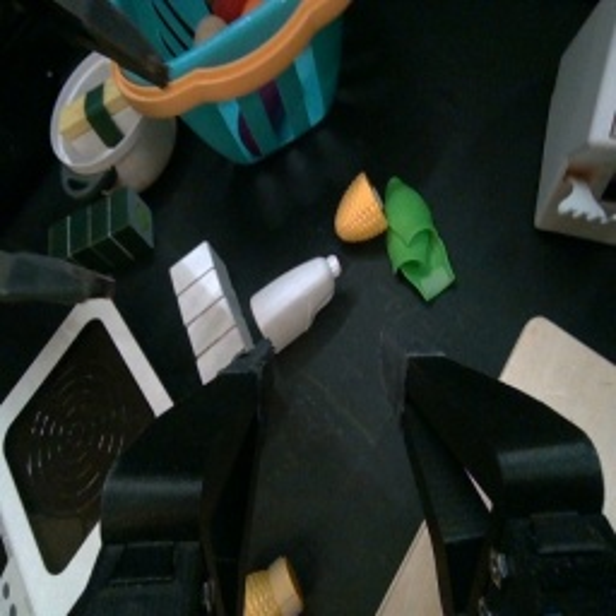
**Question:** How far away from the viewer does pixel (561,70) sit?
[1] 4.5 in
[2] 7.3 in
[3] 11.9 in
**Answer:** [3]

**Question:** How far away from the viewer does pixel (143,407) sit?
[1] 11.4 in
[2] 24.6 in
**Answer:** [1]

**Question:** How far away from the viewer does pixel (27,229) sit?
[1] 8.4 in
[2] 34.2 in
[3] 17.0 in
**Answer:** [3]

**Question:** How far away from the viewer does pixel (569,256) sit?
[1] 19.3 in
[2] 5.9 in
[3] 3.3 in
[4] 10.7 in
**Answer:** [4]

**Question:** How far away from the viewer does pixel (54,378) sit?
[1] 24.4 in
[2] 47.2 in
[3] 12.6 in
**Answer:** [3]

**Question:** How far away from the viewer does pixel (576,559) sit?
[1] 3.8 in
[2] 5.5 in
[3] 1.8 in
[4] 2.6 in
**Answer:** [4]

